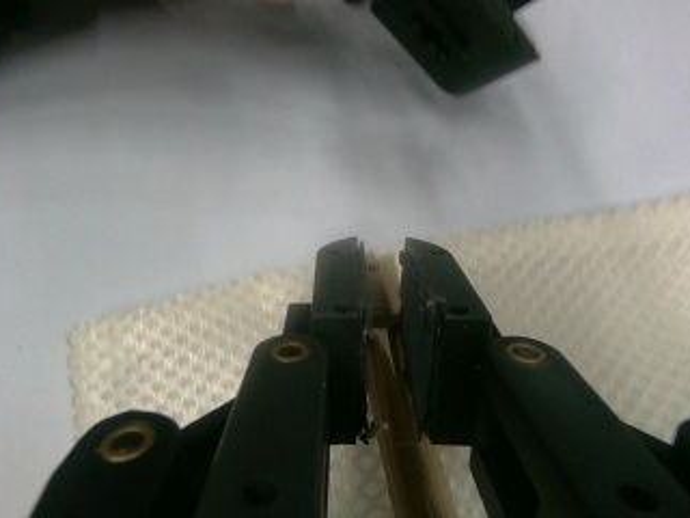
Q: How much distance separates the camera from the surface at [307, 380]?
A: 6.2 cm.
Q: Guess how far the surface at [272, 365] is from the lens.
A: 6.6 cm.
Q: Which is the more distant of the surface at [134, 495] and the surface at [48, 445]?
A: The surface at [48, 445].
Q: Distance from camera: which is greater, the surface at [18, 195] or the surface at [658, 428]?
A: The surface at [18, 195].
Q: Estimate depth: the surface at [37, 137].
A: 15.7 cm.
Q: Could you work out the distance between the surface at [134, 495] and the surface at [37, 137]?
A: 15.3 cm.
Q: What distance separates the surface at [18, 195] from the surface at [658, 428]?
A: 19.7 cm.
